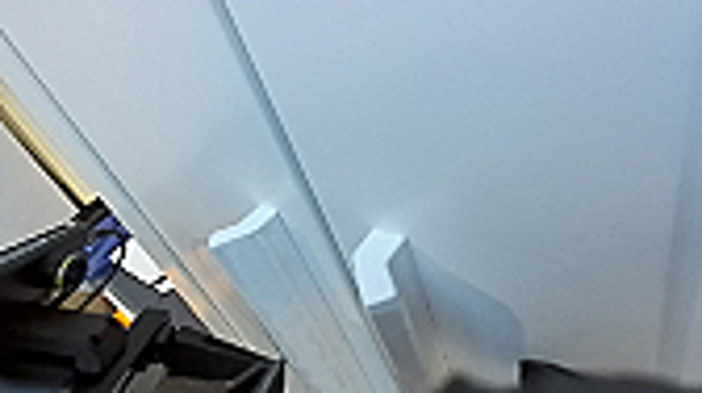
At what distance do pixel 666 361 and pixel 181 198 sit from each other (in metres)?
0.25

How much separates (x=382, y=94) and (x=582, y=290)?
2.80 inches

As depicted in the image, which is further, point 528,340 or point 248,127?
point 248,127

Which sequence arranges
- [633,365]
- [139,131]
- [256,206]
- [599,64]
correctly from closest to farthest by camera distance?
[599,64]
[633,365]
[256,206]
[139,131]

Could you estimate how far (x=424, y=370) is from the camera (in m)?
0.14

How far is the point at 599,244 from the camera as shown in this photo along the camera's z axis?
0.08 meters

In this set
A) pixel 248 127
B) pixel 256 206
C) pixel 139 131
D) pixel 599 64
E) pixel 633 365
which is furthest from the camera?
pixel 139 131

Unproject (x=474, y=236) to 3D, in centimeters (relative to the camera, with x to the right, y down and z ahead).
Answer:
(3.8, 1.0, 10.3)

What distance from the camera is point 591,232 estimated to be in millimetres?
81

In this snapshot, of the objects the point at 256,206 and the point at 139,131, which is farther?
the point at 139,131

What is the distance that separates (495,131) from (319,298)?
0.14m

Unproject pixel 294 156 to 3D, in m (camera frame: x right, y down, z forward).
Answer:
(-0.017, -0.016, 0.134)

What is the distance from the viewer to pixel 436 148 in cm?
9.3

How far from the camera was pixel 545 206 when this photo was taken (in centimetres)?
8.4

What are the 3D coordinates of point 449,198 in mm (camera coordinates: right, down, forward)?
(30, 0, 100)

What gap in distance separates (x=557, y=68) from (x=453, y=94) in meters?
0.02

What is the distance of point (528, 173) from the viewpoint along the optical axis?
82 mm

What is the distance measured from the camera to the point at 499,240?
0.10m

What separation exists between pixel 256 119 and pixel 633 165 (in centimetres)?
11.1

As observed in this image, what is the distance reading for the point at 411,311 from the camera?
12.9cm

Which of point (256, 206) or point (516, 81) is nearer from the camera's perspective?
point (516, 81)

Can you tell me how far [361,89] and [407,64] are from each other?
0.02m

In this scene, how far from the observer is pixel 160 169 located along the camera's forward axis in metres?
0.24
